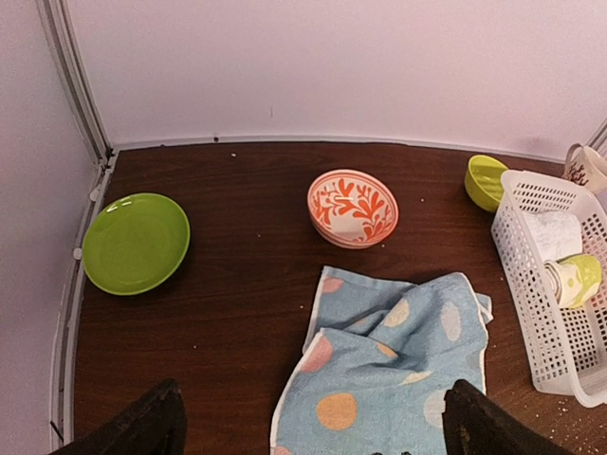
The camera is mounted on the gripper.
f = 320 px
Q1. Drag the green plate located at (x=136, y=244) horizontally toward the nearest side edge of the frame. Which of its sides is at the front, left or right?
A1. left

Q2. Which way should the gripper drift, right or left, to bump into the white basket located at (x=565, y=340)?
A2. right

